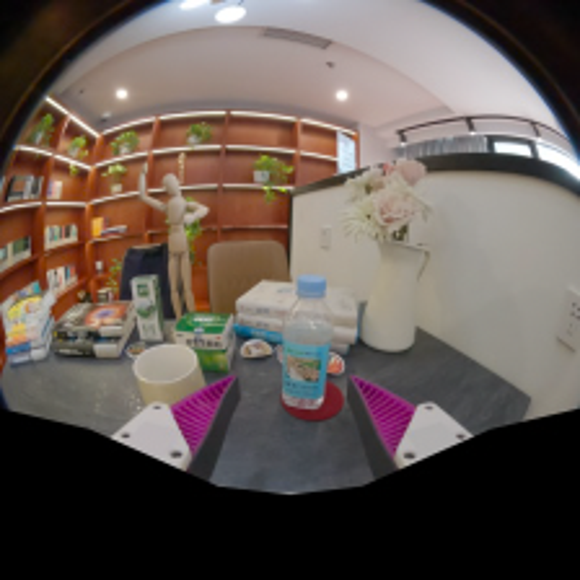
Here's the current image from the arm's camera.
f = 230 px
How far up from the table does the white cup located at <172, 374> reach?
roughly 8.9 cm
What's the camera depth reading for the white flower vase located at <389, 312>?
roughly 39.1 cm
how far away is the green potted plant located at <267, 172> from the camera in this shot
roughly 209.8 cm
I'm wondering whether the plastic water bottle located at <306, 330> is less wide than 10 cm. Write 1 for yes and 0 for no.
1
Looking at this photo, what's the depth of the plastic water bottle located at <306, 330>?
roughly 23.0 cm
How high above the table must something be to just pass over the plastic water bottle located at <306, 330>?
roughly 17.1 cm
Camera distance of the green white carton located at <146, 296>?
roughly 37.3 cm
